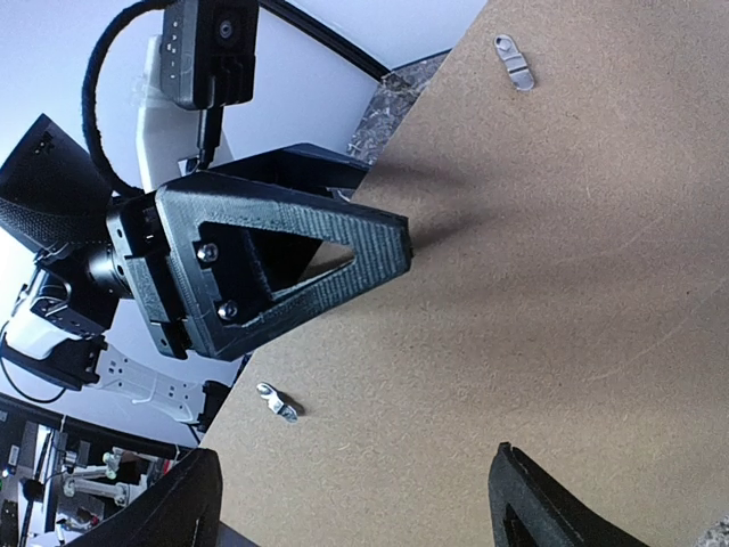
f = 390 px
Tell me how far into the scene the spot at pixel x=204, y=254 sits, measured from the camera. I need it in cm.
approx. 12.6 centimeters
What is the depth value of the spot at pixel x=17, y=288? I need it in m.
approx. 0.564 meters
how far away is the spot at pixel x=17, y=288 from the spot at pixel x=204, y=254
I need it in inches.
approx. 29.5 inches
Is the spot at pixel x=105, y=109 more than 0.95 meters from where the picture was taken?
no
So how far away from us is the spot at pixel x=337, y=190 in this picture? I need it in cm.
approx. 16.1 centimeters
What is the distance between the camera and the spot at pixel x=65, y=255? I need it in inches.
approx. 7.0 inches
